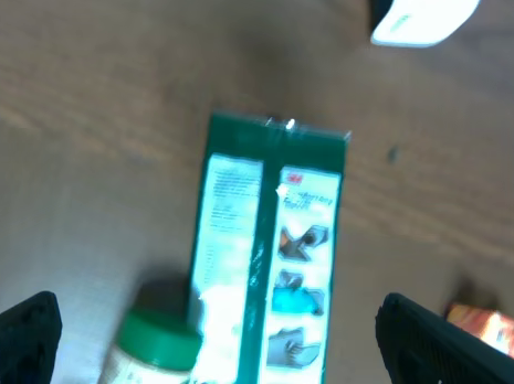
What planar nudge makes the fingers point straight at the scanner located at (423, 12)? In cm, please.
right 20.2 and up 7.1
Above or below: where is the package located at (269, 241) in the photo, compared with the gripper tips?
above
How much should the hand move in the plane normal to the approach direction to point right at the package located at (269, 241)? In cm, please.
right 5.0 and down 12.2
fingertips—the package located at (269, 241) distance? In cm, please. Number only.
24.6
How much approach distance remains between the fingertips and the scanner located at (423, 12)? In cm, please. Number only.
31.4
